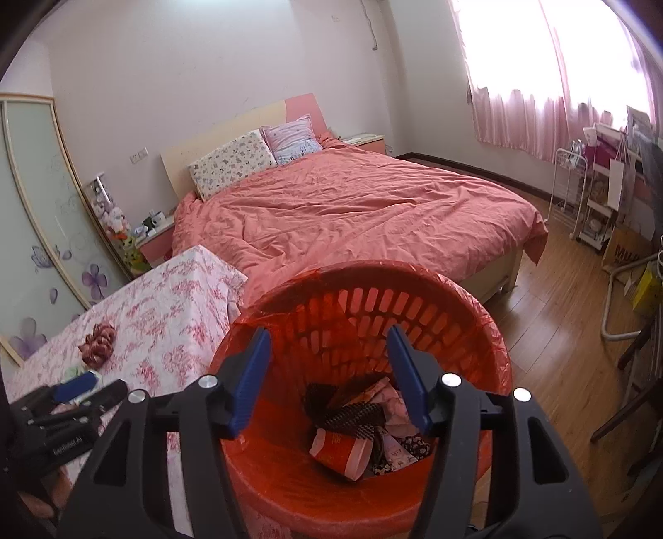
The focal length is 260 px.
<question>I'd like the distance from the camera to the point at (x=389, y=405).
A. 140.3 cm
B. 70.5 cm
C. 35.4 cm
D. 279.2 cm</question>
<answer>C. 35.4 cm</answer>
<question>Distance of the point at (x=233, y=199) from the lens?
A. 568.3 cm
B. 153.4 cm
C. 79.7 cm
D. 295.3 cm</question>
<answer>B. 153.4 cm</answer>
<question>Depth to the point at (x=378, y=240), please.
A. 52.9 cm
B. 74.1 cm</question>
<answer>B. 74.1 cm</answer>
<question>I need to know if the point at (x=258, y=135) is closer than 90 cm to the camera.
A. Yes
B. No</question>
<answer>B. No</answer>
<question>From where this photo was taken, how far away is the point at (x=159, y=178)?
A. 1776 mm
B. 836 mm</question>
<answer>A. 1776 mm</answer>
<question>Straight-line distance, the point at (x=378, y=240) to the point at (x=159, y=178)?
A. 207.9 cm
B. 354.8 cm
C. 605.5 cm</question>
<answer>A. 207.9 cm</answer>
